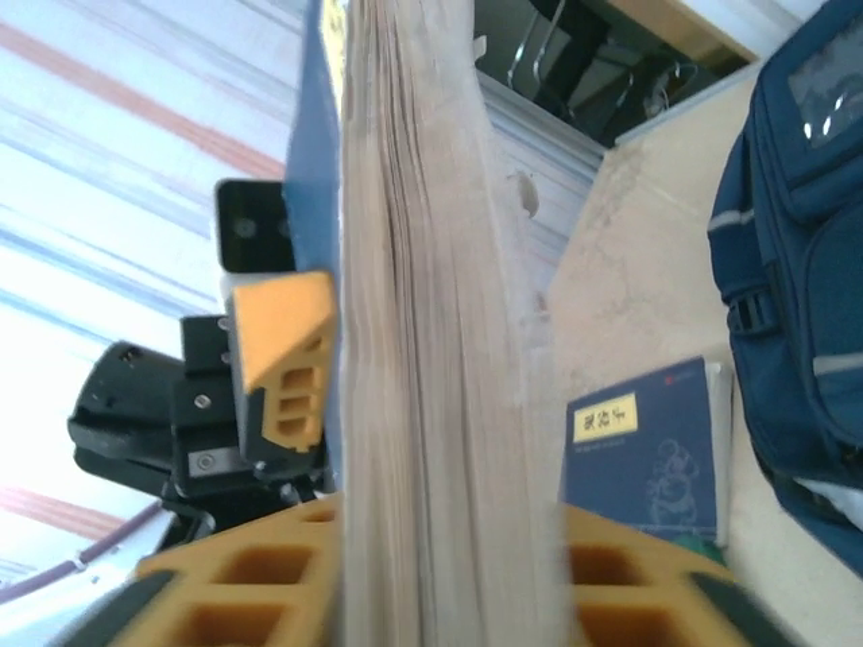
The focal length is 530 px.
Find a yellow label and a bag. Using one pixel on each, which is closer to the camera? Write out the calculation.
Yellow label: at (615, 417), depth ≈ 46.8 cm
Bag: at (786, 221), depth ≈ 34.5 cm
Compare the depths: 34.5 < 46.8
Closer: bag
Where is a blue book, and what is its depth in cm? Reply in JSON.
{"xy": [649, 438], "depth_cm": 42.3}
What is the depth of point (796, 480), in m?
0.264
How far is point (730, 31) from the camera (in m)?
0.594
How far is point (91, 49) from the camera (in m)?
0.651
